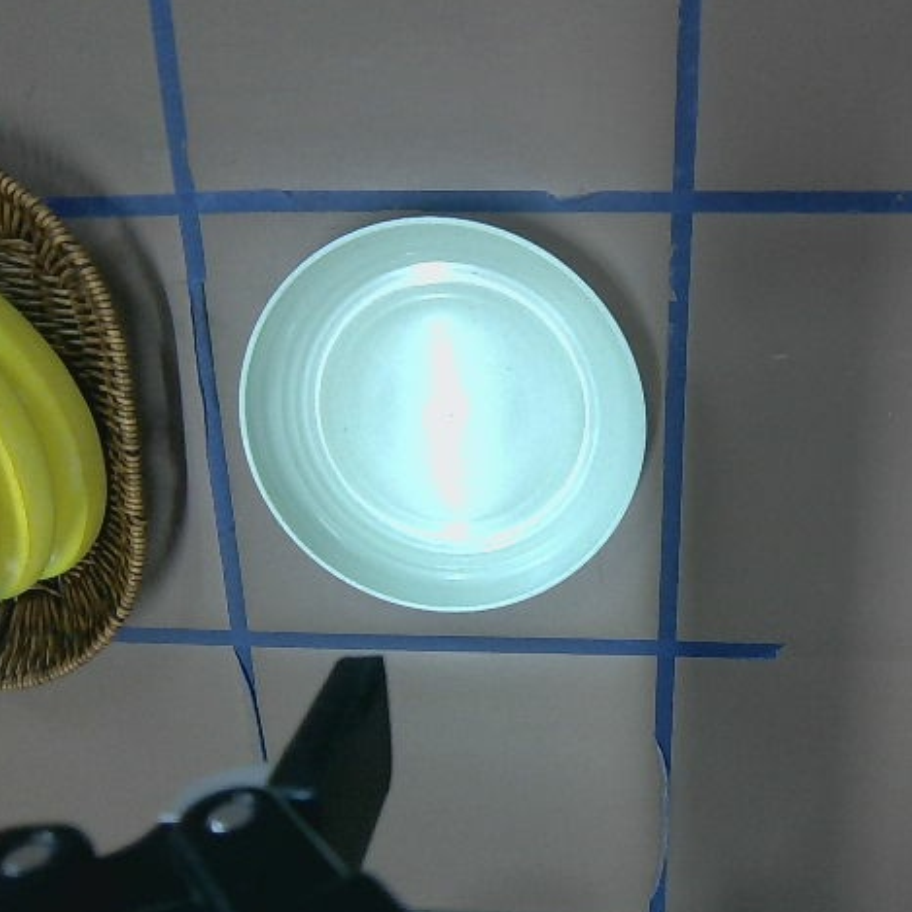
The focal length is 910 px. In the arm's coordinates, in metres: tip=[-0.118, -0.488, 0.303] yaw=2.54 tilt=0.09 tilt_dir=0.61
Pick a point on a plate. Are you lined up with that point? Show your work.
Plate: pixel (446, 411)
Spot straight below the gripper: (646, 360)
Offset right in the image ≈ -0.100 m
Offset up in the image ≈ -0.022 m
Image right, in the arm's axes = (cos(yaw), sin(yaw)) = (cos(2.54), sin(2.54)) = (-0.824, 0.566)
Image up, in the arm's axes = (-sin(yaw), cos(yaw)) = (-0.566, -0.824)
Move = offset right × image right + offset up × image up = -0.100 × (-0.824, 0.566) + (-0.022) × (-0.566, -0.824) = (0.095, -0.038) m
Target = tip + move = (-0.118, -0.488) + (0.095, -0.038) = (-0.023, -0.526) m
Length of the move = √(0.095² + (-0.038)²) = 0.102 m
Lined up (within 0.02 m)? 0.102 ≥ 0.02, so no
